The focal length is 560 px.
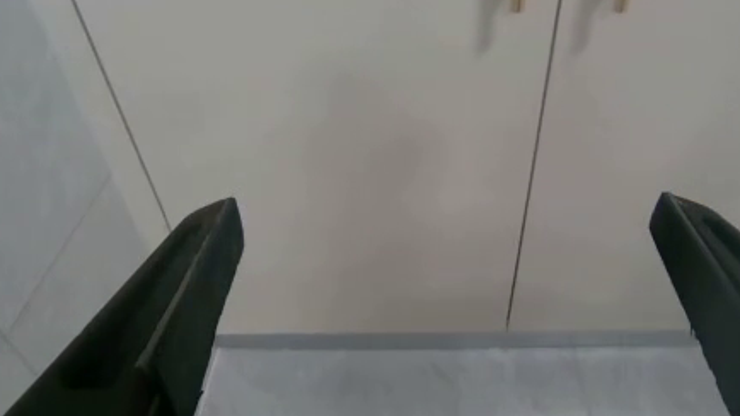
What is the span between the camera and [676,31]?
1.507 feet

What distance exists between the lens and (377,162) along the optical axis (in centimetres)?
56.1

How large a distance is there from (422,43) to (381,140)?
10.6 centimetres

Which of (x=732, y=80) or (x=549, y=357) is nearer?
(x=732, y=80)

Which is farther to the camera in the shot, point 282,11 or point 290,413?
point 290,413

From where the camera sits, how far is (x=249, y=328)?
2.458 ft

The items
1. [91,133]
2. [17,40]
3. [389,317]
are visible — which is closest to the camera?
[17,40]

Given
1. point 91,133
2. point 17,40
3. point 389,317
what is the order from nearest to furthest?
point 17,40, point 91,133, point 389,317

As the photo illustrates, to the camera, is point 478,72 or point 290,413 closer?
point 478,72

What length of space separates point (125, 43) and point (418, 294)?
1.371 feet

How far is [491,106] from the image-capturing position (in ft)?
1.684

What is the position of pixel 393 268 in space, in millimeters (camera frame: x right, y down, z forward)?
(29, 74, 663)

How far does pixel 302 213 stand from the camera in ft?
2.002

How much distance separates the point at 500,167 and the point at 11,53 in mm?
432

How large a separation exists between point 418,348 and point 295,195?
38.0cm

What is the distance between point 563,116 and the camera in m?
0.517

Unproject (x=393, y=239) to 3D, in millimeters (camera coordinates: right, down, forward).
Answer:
(27, 37, 630)

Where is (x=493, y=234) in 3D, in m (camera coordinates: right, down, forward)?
(0.142, 0.031, 0.622)

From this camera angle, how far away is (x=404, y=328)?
740 millimetres

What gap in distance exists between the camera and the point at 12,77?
45.5 cm

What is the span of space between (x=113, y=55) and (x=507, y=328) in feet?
1.832

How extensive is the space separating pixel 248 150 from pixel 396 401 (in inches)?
17.38

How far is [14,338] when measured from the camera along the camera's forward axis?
1.486ft
